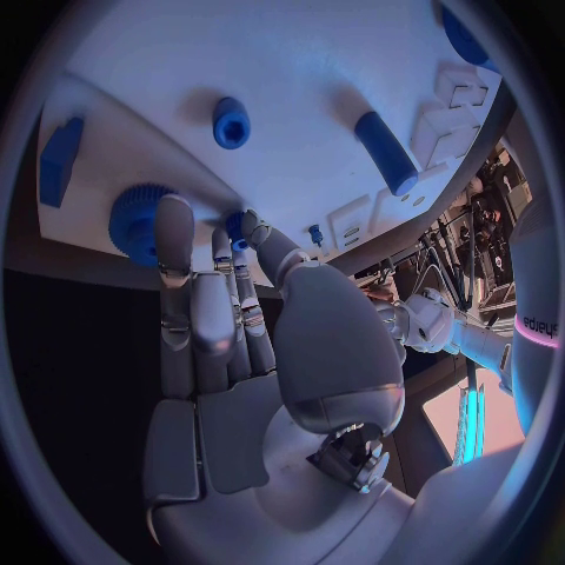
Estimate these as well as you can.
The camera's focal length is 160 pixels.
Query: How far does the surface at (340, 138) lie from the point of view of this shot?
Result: 7.2 cm
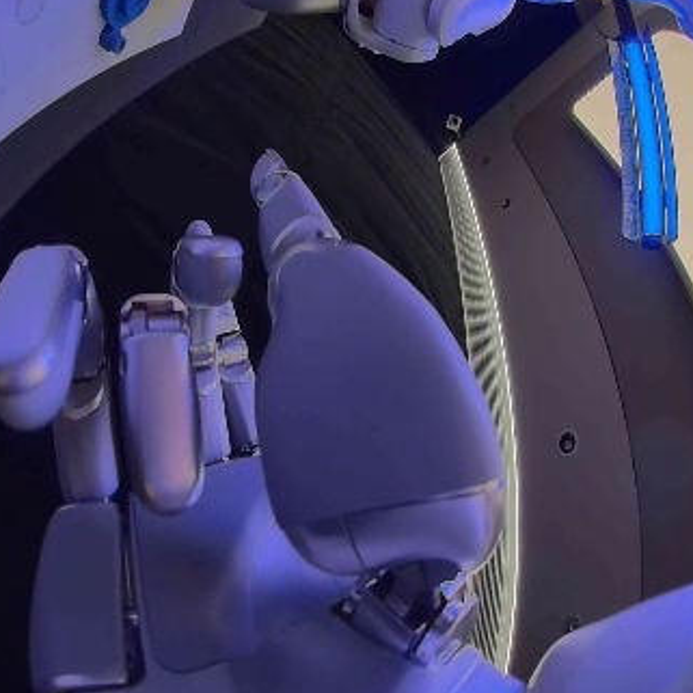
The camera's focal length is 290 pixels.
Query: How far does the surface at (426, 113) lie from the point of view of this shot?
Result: 259.3 cm
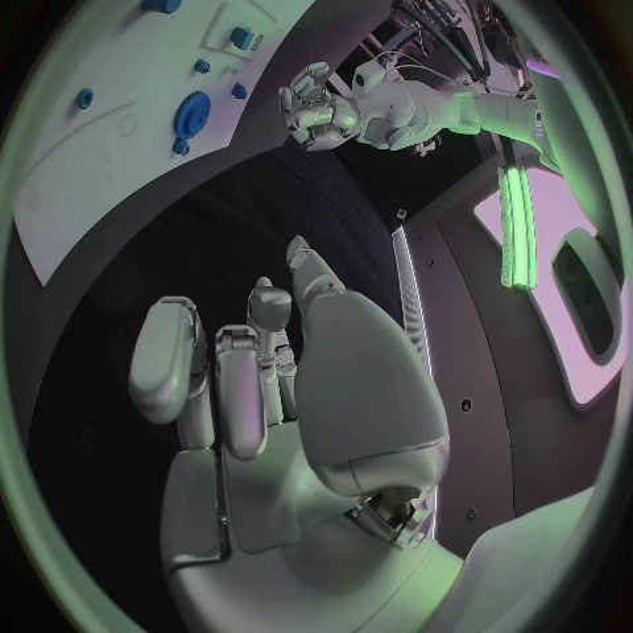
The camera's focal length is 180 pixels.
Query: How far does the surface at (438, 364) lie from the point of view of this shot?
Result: 129.4 cm
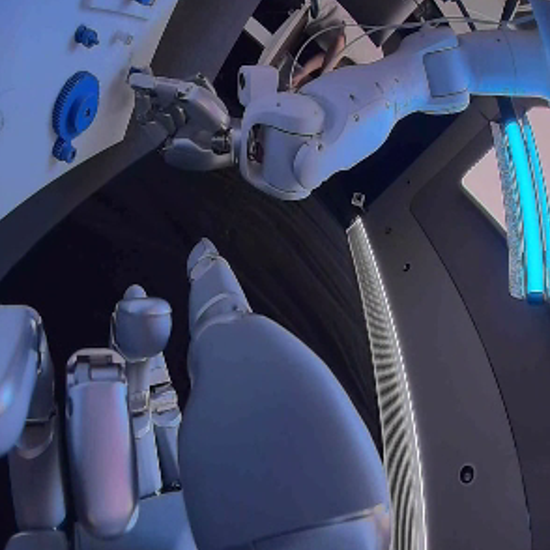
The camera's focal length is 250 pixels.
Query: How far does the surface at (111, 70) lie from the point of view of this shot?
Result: 21.9 cm
